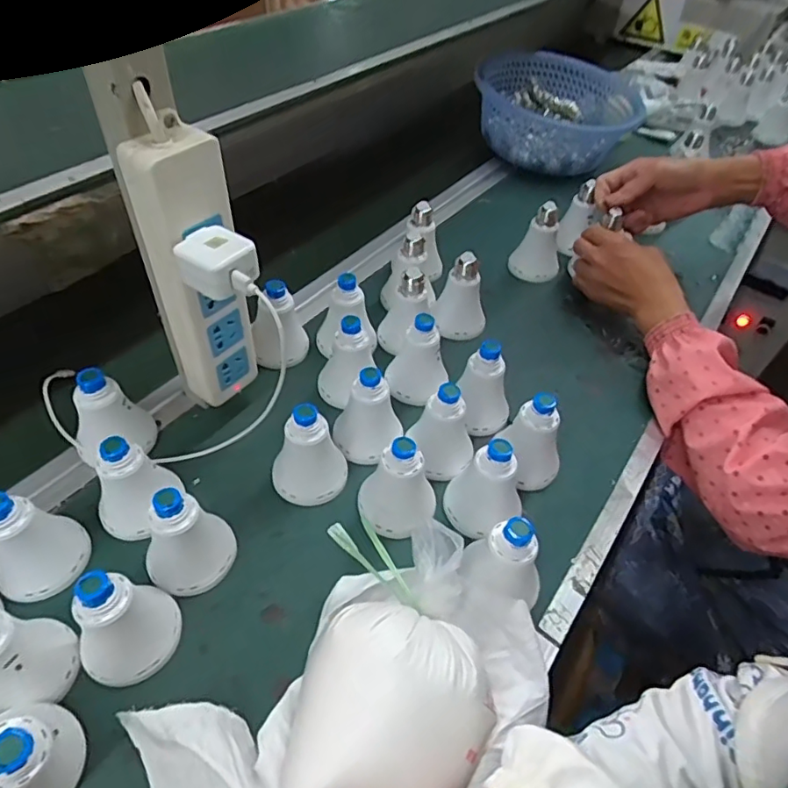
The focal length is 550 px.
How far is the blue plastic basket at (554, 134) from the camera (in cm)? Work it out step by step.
Endpoints: (480, 113), (646, 113)
Physical size ≈ 28.2 cm
Apparent size = 646 − 480 = 166 px
Distance from the camera = focal length × physical size / apparent size = 550 × 28.2 / 166 = 93.4 cm
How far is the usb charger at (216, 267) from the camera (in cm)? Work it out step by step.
Endpoints: (176, 261), (259, 262)
Physical size ≈ 5.6 cm
Apparent size = √((259 − 176)² + (262 − 261)²) = 83 px
Distance from the camera = focal length × physical size / apparent size = 550 × 5.6 / 83 = 37.1 cm
